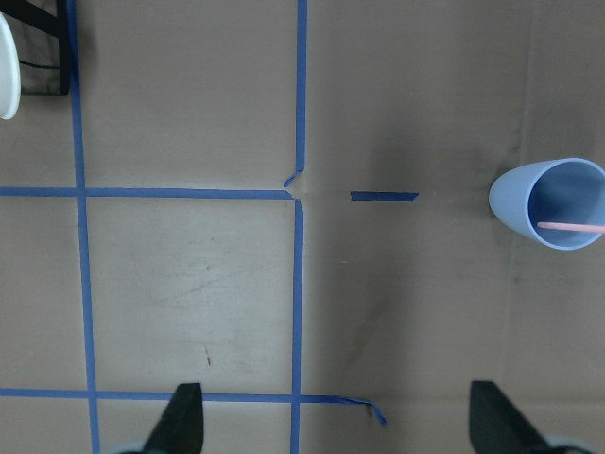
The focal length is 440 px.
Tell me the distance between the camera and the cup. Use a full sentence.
The cup appears at a camera distance of 461 mm.

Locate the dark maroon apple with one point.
I don't see a dark maroon apple.

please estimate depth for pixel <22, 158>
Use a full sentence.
The camera depth at pixel <22, 158> is 471 mm.

